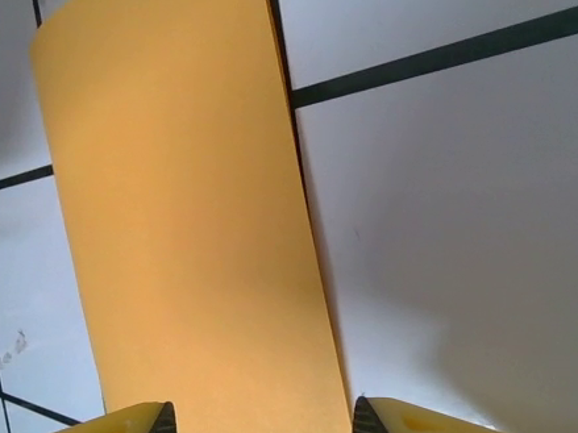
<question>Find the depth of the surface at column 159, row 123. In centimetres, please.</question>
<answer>14.2 cm or so.</answer>
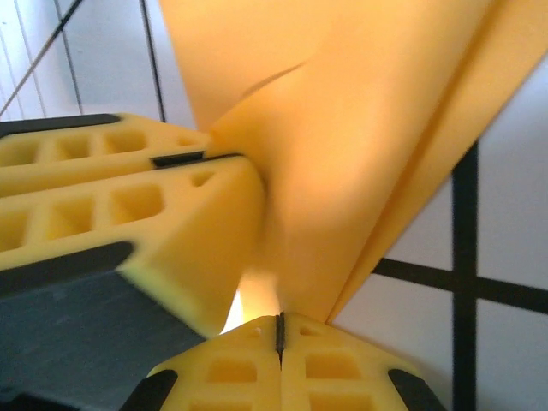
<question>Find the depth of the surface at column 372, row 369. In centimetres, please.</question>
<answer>6.3 cm or so.</answer>
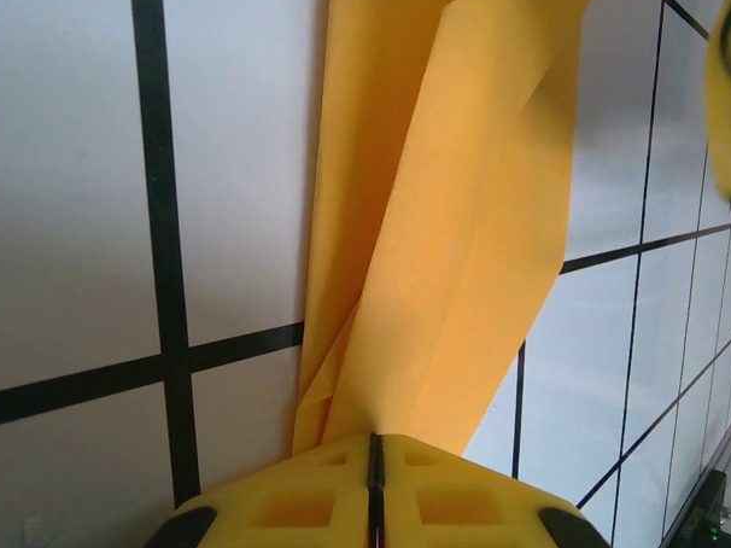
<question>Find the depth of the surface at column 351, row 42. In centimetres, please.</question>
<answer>8.0 cm or so.</answer>
